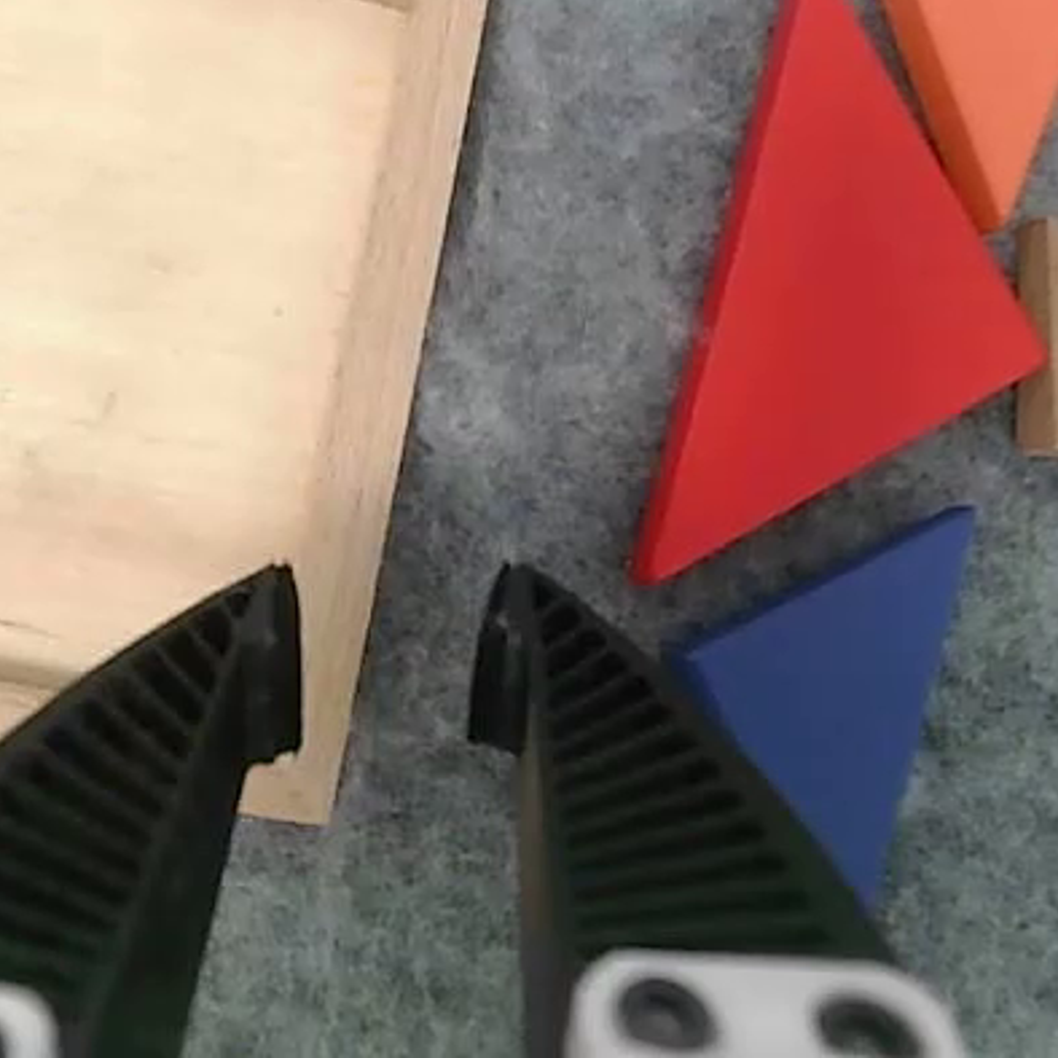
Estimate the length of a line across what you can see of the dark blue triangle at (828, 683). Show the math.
Real size ~ 3.4 cm
Endpoints: (681, 644), (925, 709)
Apparent size = sqrt((925 - 681)**2 + (709 - 644)**2) = 253 px
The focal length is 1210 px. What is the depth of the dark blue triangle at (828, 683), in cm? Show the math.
Depth = focal length * real size / apparent size = 1210 * 3.4 / 253 = 16.3 cm
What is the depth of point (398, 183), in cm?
16.8
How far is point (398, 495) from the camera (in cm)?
16.7
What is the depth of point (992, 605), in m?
0.179
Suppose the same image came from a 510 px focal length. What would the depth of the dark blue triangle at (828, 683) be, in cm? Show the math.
Depth = focal length * real size / apparent size = 510 * 3.4 / 253 = 6.9 cm
